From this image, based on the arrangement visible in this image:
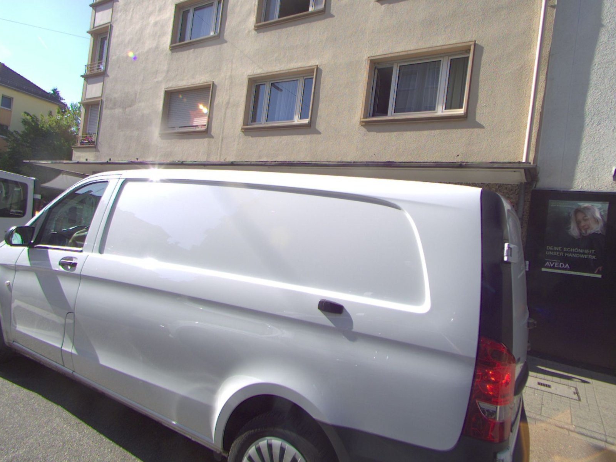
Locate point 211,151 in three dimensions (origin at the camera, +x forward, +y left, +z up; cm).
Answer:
(1131, 280, 224)

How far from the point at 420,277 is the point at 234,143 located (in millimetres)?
9865

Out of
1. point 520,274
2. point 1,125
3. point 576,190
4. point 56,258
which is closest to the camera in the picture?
point 520,274

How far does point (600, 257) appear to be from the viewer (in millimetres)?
5942

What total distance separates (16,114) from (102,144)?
35.0 meters

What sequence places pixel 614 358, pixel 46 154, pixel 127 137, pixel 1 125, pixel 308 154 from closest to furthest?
pixel 614 358 < pixel 308 154 < pixel 127 137 < pixel 1 125 < pixel 46 154

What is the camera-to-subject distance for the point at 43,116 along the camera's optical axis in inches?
1669

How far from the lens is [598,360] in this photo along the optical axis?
5795 millimetres

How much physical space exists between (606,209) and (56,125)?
143ft

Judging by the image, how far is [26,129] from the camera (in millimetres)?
41303

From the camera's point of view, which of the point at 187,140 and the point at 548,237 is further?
the point at 187,140

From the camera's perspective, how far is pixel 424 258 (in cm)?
155

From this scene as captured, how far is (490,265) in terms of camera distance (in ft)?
4.75

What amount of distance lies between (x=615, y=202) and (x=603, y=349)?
7.41ft

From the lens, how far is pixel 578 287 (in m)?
5.97

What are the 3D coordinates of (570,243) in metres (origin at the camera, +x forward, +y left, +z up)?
(6.19, -4.41, -0.21)

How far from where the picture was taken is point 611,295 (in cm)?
582

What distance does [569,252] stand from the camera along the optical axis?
6.14m

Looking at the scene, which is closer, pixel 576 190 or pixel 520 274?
pixel 520 274

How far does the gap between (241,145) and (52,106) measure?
1690 inches

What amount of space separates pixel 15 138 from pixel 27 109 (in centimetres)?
318

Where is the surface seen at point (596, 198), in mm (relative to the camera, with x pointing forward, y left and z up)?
(6022, -4726, 510)
